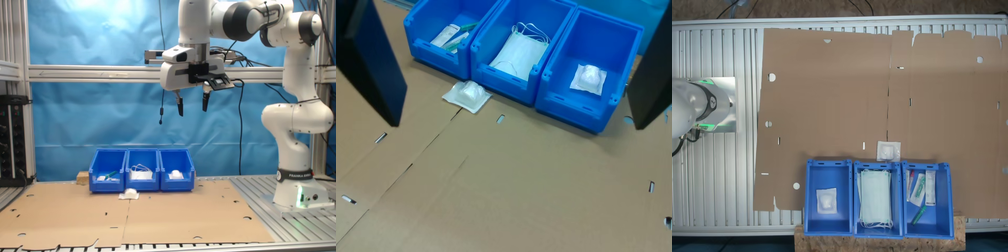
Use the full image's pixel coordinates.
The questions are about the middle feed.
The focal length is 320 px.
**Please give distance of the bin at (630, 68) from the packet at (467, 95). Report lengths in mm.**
~326 mm

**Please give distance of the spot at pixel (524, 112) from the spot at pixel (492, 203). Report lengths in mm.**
~234 mm

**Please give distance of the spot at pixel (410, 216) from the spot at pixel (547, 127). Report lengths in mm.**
~321 mm

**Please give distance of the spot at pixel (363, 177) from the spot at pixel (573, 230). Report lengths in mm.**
~355 mm

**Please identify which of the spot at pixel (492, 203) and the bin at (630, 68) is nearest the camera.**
The spot at pixel (492, 203) is closest.

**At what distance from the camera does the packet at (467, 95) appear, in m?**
Looks like 0.670 m.

